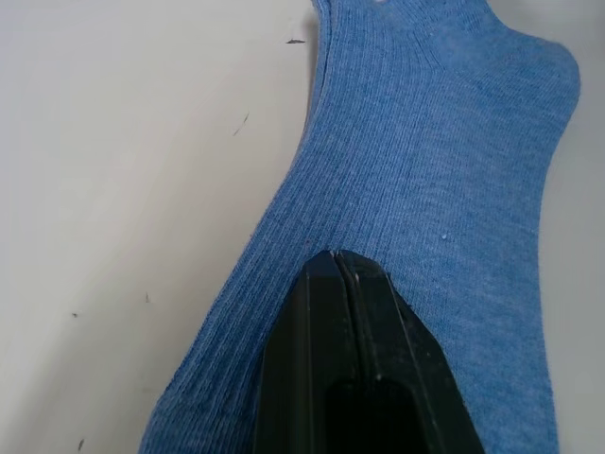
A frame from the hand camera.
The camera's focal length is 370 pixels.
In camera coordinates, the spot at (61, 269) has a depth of 10.4 cm.
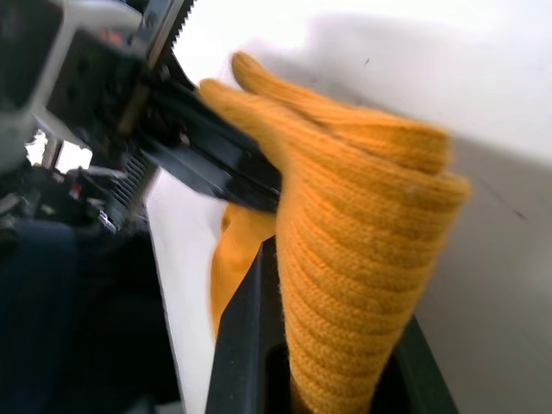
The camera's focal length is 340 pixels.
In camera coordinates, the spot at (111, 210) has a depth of 15.8 cm.
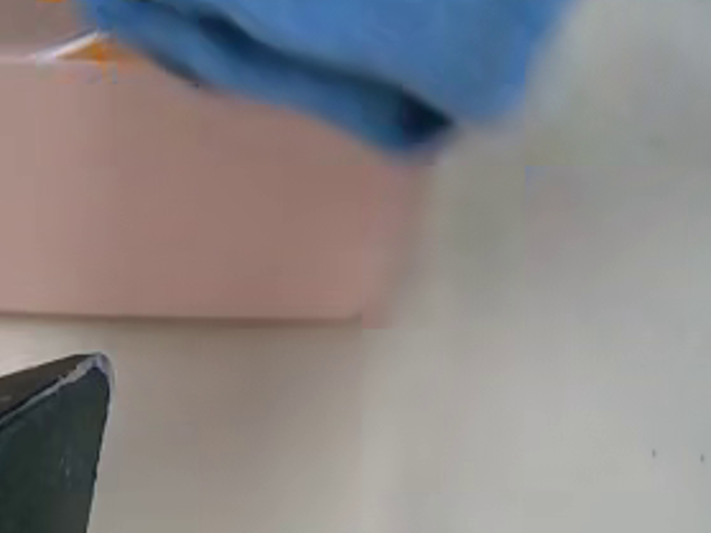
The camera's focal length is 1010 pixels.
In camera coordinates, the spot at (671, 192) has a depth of 37.4 cm.
